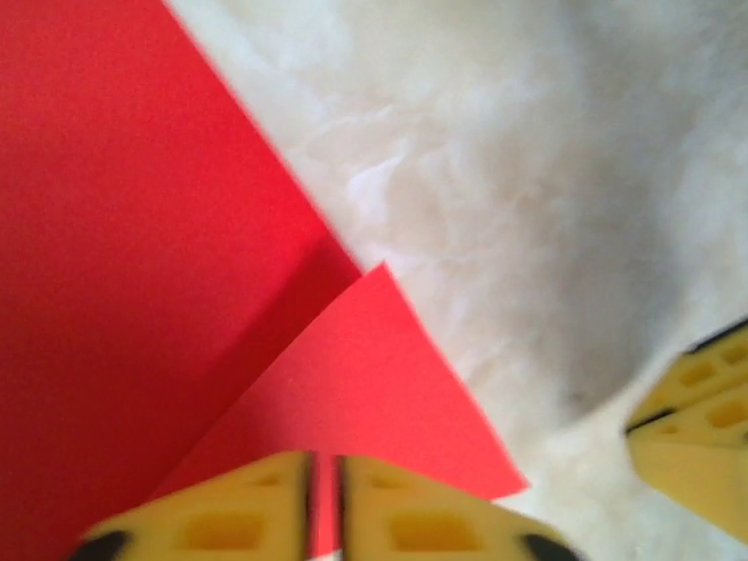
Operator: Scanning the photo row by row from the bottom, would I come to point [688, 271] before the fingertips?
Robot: No.
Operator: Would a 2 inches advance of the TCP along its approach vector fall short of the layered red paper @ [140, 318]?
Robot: No
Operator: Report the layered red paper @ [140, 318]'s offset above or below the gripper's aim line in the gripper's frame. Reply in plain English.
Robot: The gripper's vertical error to the layered red paper @ [140, 318], expressed in its own frame, is 0.9 inches up.
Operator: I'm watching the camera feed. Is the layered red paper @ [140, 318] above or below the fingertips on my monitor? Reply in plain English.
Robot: In the camera image, the layered red paper @ [140, 318] is above the fingertips.
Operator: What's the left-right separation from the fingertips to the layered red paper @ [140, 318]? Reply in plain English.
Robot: Laterally, the layered red paper @ [140, 318] lies away from the gripper tips by 1.4 inches to the left.
